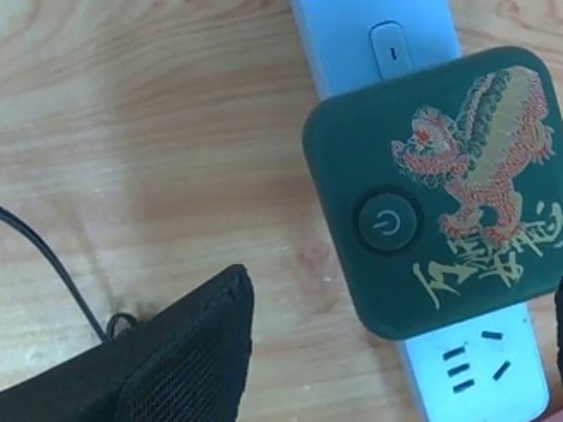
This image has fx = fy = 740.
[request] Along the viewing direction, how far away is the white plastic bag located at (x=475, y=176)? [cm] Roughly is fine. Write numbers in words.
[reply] Not in the image
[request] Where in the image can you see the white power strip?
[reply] (x=366, y=0)
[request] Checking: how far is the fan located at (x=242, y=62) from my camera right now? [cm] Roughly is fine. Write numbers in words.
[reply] No fan in view
